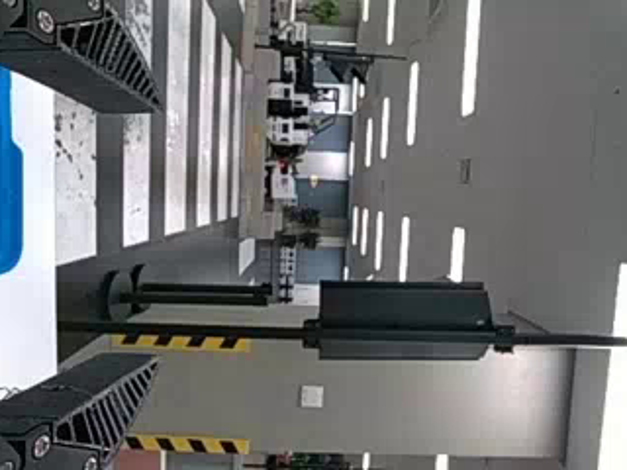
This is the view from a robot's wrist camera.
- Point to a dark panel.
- x=400, y=320
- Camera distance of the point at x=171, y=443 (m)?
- approx. 2.49 m
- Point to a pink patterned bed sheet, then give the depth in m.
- I can't see the pink patterned bed sheet here.
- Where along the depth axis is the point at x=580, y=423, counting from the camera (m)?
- approx. 2.38 m
